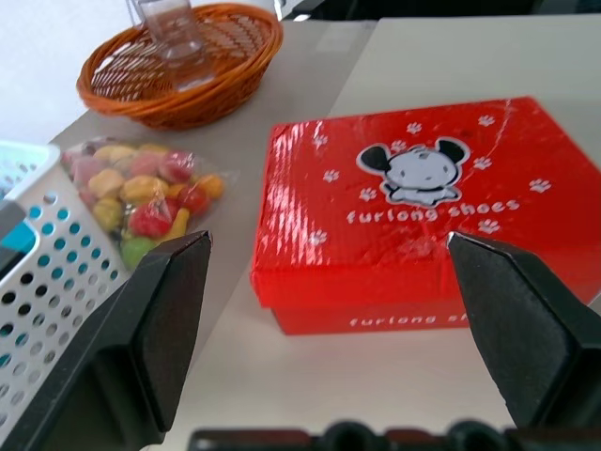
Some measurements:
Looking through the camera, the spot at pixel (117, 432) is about 62mm away.
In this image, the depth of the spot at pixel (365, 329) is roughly 253mm.
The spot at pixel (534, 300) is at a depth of 66mm.
